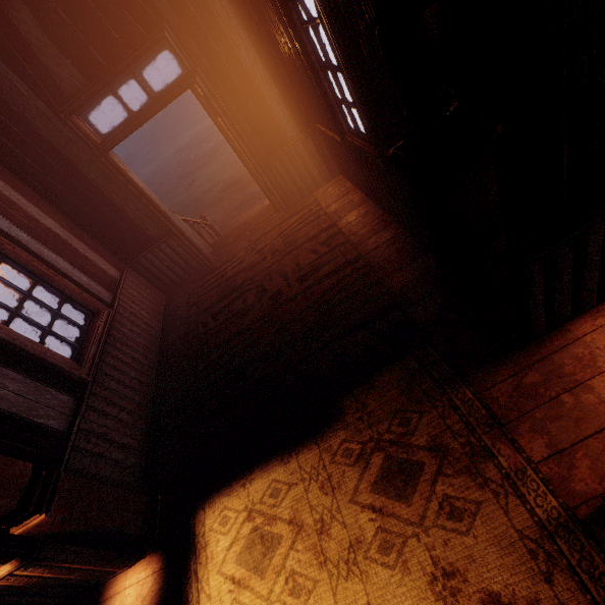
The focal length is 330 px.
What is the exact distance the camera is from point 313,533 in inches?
89.3

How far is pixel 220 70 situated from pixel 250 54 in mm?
434

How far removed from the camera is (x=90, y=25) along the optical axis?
3609 mm

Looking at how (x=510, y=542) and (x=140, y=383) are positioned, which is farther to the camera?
(x=140, y=383)

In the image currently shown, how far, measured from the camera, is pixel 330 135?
4341 millimetres

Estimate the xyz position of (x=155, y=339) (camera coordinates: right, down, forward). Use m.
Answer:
(-2.22, 0.55, 4.93)

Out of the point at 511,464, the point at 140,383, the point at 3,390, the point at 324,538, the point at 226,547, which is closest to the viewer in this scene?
the point at 511,464

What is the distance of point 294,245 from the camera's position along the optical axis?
184 inches

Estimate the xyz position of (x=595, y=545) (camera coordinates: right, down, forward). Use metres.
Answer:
(1.42, 1.18, 1.62)

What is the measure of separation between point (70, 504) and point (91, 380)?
1492 millimetres

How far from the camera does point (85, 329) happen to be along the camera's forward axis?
392 cm

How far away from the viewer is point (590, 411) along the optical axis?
6.35ft

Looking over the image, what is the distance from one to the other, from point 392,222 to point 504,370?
2193 millimetres

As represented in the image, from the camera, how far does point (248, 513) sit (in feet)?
8.48

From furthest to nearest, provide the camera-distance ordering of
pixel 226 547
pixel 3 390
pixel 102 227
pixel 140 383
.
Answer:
1. pixel 102 227
2. pixel 140 383
3. pixel 3 390
4. pixel 226 547

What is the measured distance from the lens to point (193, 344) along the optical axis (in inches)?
175

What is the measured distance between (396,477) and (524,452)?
0.78 metres

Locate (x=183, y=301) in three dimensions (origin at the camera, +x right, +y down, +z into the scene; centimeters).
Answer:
(-197, -2, 540)

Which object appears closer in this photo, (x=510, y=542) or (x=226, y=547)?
(x=510, y=542)

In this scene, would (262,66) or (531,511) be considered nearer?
(531,511)

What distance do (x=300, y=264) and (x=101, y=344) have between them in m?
2.60

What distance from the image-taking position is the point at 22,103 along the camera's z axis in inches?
152

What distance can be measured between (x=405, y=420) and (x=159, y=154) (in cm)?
2649
